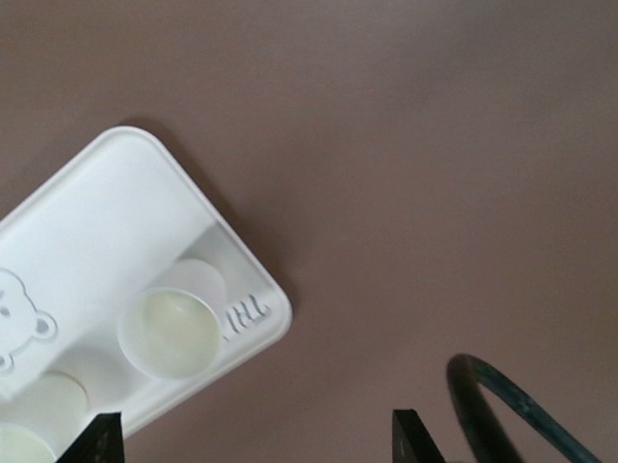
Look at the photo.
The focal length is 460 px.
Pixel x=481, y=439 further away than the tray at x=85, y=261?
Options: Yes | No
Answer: No
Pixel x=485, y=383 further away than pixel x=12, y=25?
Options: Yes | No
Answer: No
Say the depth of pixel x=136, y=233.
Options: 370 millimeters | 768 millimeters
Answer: 370 millimeters
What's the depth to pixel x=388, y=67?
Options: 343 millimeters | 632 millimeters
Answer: 343 millimeters
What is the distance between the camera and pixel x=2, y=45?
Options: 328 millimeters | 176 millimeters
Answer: 328 millimeters
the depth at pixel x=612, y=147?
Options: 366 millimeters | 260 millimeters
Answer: 366 millimeters
